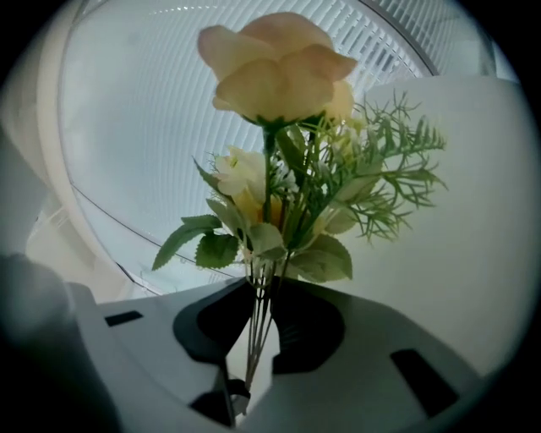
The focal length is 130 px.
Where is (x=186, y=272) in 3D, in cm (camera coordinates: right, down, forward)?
(-57.0, 39.7, 74.1)

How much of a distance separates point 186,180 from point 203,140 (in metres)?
0.14

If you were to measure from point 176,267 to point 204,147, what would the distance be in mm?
822

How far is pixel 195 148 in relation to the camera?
296 millimetres

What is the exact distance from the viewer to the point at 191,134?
0.27m

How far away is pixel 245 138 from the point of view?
283 mm

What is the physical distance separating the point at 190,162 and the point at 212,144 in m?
0.09

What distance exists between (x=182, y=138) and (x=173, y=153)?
0.187ft

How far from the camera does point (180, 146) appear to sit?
29.0 centimetres

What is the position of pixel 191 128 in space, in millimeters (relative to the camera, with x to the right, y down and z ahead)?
(-203, -222, 264)

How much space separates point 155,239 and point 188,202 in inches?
15.83

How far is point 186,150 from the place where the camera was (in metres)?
0.30

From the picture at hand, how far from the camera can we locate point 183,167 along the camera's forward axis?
329 millimetres

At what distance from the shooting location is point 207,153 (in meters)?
0.30

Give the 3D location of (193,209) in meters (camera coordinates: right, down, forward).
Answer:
(-0.273, -0.020, 0.421)

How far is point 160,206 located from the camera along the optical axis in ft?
1.38

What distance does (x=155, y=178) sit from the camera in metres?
0.35
